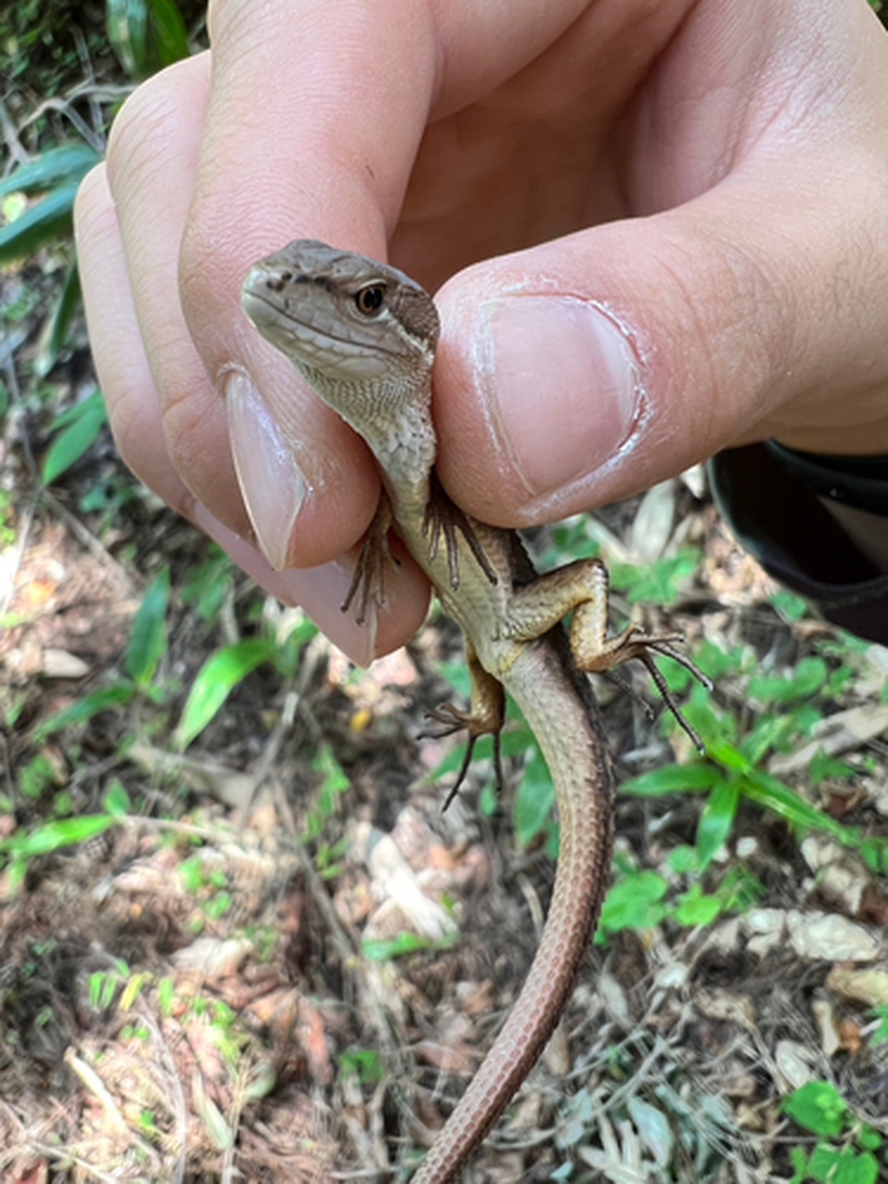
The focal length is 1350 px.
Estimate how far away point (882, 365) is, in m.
0.212
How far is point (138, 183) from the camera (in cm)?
24.2
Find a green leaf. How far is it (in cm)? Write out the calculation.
Location: (780, 796)
Edge pixels: (706, 749), (858, 846)
Size in the image = sqrt((858 - 706)**2 + (846 - 749)**2) = 180 px
True size ~ 3.6 cm
Distance from the camera = focal length * true size / size in the image = 1350 * 3.6 / 180 = 27.0 cm
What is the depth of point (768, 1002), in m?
0.269
